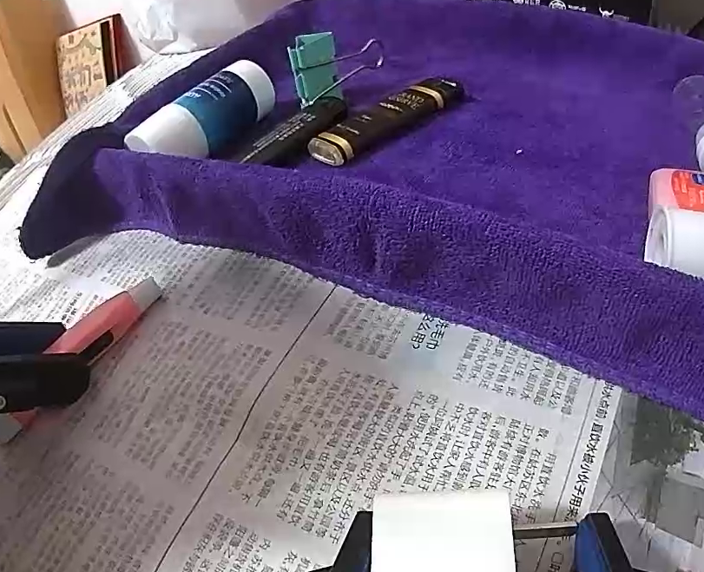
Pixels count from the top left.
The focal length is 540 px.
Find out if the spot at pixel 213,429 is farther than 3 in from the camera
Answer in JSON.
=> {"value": true}
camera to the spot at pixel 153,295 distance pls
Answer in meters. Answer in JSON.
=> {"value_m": 0.203}
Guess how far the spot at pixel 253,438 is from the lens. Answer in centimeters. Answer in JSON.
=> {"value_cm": 14.8}
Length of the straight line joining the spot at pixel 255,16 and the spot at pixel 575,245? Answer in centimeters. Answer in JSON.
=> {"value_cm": 37.6}
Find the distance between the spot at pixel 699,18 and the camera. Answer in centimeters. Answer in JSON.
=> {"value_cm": 34.1}
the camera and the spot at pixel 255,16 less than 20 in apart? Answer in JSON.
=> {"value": true}
